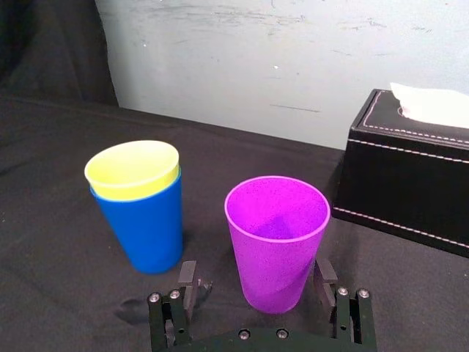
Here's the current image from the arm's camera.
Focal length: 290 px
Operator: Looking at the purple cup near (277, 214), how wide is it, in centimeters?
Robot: 5.5
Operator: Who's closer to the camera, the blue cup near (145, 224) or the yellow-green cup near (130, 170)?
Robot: blue cup
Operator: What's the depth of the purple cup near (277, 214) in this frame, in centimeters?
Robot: 21.6
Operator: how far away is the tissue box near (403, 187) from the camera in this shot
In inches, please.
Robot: 9.3
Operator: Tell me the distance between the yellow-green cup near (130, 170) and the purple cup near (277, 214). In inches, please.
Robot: 4.7
